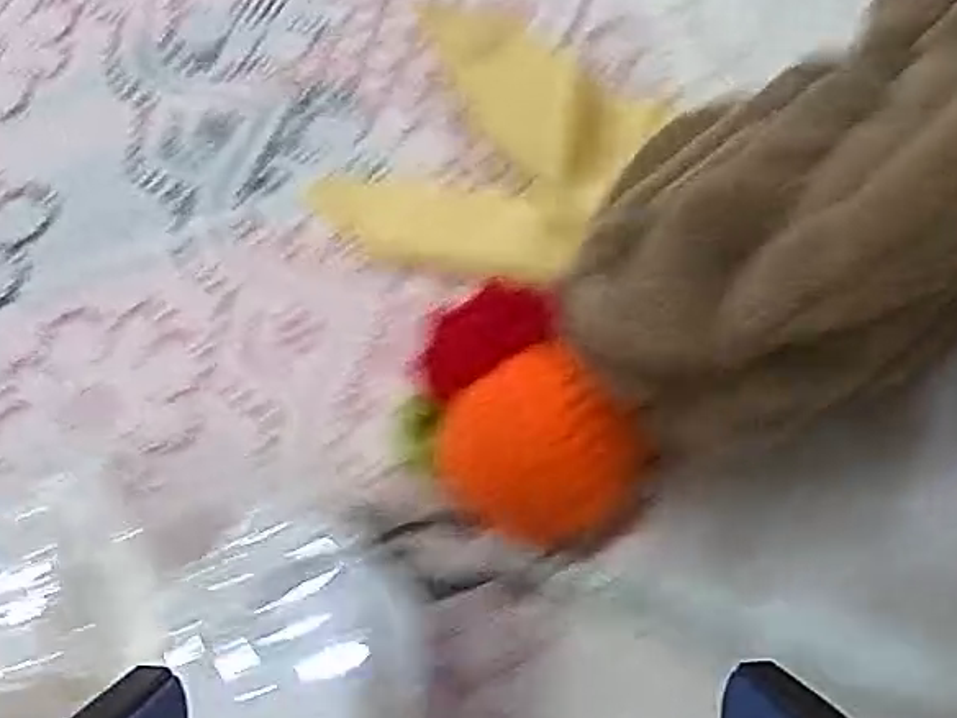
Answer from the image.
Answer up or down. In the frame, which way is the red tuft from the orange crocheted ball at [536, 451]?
up
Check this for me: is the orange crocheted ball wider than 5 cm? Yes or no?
no
